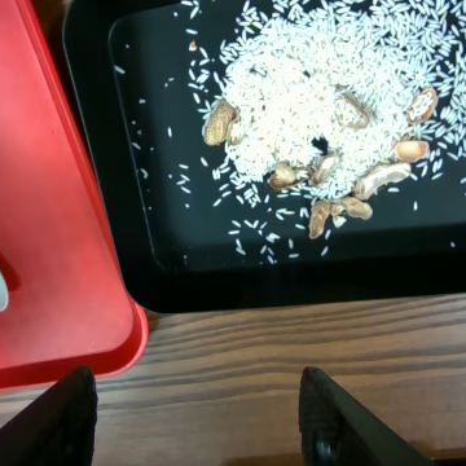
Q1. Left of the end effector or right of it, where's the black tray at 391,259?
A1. right

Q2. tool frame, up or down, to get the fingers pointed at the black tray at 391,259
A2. down

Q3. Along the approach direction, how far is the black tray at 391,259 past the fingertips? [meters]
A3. 0.163

